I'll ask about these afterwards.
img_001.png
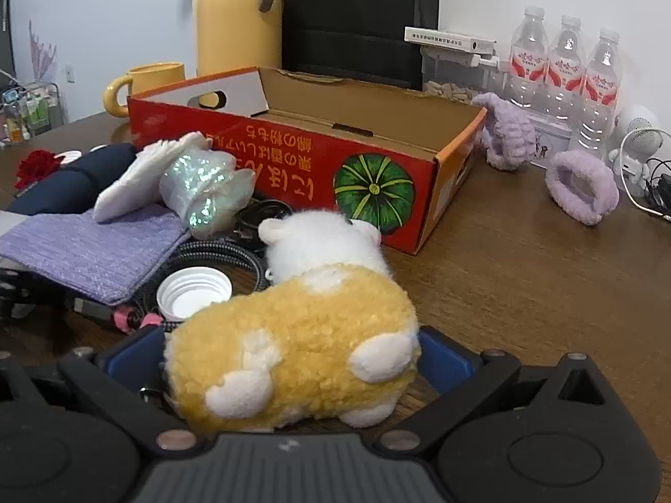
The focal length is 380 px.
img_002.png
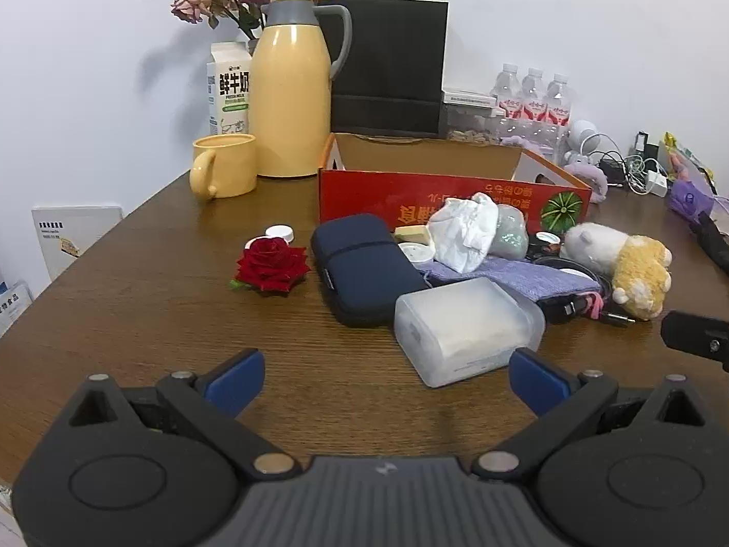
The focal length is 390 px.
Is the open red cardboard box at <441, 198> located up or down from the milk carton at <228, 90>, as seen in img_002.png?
down
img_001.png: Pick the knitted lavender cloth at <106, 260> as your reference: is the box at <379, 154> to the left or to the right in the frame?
right
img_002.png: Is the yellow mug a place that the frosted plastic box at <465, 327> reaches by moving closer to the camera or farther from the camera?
farther
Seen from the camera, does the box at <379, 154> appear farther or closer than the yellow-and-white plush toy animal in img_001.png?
farther
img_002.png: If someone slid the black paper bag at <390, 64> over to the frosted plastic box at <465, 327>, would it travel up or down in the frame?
down
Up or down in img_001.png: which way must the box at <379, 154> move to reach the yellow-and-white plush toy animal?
down
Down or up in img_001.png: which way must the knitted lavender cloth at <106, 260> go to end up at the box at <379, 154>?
up
